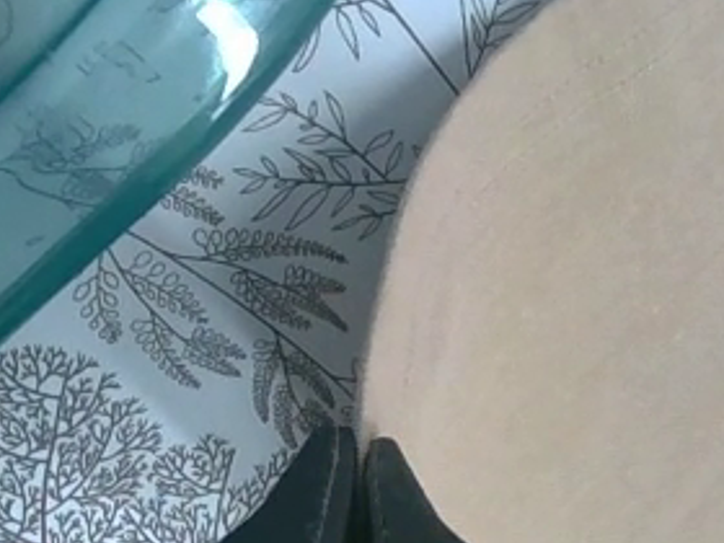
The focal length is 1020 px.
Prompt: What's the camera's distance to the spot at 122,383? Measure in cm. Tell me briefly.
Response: Maybe 17.9 centimeters.

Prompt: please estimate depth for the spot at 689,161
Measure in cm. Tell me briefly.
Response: Approximately 20.4 centimeters.

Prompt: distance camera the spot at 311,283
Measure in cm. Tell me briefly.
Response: I'd say 18.5 centimeters.

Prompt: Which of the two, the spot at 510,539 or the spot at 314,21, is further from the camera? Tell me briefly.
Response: The spot at 510,539, by depth.

